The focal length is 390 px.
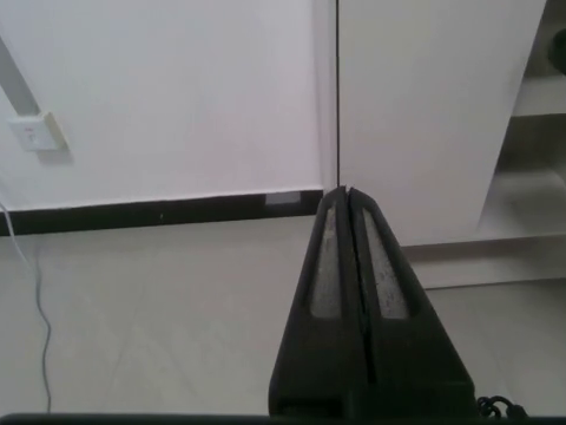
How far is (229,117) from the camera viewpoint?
2.797 feet

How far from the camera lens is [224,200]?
96.9cm

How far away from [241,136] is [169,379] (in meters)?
0.521

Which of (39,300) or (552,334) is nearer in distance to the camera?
(552,334)

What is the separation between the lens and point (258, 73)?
31.35 inches

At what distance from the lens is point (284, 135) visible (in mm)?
877

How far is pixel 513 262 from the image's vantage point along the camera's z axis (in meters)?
0.825

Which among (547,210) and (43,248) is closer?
(547,210)

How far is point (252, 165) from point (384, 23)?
511 millimetres

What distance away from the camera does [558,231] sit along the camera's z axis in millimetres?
721

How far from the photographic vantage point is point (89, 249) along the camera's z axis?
976 mm

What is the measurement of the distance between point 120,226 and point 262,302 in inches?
17.44

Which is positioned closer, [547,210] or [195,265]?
[547,210]

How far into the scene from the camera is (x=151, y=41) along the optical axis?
76.3cm

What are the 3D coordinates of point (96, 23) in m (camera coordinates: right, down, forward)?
(-0.350, -0.355, 0.745)

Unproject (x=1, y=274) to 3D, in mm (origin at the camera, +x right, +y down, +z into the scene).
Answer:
(-659, 146, 942)

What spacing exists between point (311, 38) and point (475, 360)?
0.698 m

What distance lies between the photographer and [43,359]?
778mm

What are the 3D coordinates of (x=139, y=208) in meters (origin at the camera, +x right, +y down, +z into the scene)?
(-0.355, -0.010, 0.979)

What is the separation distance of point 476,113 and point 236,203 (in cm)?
60.2

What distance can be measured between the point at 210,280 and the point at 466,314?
1.842 ft
